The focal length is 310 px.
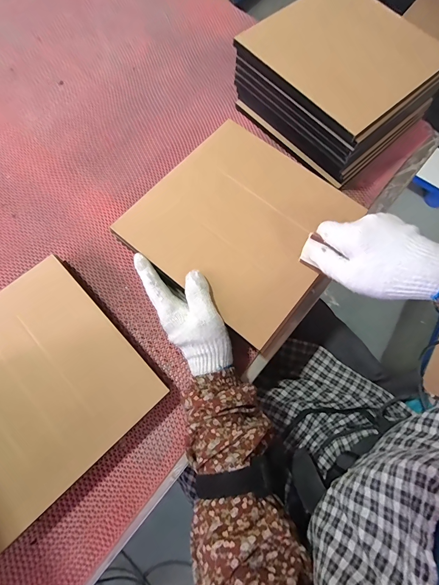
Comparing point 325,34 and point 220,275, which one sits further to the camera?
point 325,34

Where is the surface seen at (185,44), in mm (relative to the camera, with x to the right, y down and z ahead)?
(-65, -483, 584)

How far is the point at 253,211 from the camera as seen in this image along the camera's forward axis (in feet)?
1.329

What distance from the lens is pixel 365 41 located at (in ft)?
1.484

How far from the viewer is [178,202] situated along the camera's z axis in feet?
1.352

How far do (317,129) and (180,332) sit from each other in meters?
0.354

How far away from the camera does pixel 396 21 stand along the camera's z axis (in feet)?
1.446

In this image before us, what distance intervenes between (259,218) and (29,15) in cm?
62.7

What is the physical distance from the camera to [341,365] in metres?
0.488

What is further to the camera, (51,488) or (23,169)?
(23,169)

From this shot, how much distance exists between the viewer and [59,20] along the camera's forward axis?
0.584 m

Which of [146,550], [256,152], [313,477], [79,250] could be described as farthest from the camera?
[146,550]

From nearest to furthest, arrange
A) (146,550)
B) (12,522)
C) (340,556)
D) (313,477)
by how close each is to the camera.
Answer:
(340,556), (12,522), (313,477), (146,550)

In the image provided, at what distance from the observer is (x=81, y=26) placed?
586mm

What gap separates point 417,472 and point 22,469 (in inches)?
14.96

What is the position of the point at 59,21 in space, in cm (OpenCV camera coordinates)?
(-30.8, -52.2, 58.3)

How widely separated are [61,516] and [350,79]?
27.65 inches

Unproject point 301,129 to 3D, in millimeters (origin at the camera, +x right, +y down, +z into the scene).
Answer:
(128, -253, 464)

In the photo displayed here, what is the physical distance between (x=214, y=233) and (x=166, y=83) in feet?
1.207

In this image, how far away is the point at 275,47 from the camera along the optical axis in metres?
0.432

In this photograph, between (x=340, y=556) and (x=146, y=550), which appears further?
(x=146, y=550)

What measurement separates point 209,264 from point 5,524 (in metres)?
0.343

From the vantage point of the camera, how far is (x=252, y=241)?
39.3 centimetres
